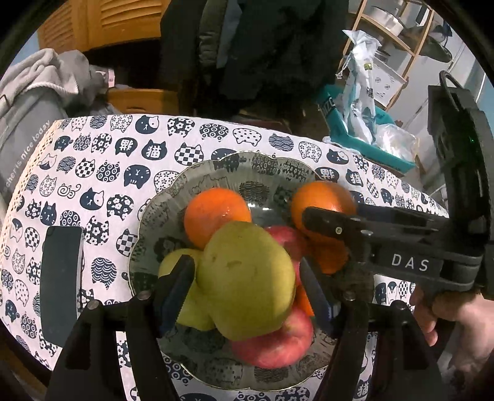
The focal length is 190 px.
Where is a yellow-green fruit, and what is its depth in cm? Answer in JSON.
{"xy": [197, 309], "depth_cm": 12.6}
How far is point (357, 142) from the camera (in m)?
0.387
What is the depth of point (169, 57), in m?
0.340
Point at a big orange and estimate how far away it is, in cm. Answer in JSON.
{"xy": [321, 197], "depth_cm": 15.9}
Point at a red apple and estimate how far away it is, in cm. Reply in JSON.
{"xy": [272, 341], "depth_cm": 11.3}
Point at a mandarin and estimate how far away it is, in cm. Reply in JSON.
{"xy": [216, 213], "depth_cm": 16.8}
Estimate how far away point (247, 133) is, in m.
0.266
